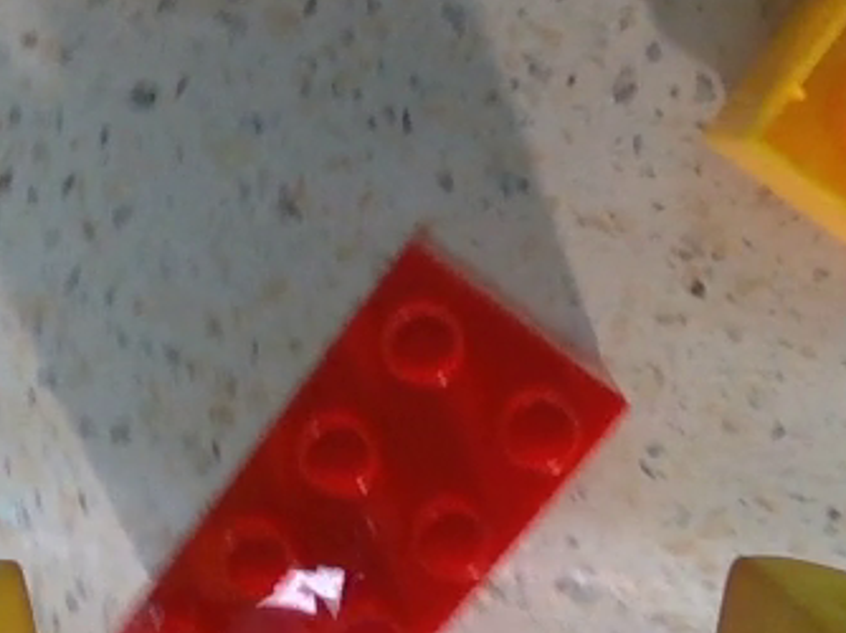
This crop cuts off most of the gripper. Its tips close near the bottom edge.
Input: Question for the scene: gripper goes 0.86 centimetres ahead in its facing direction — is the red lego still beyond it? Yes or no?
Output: Yes.
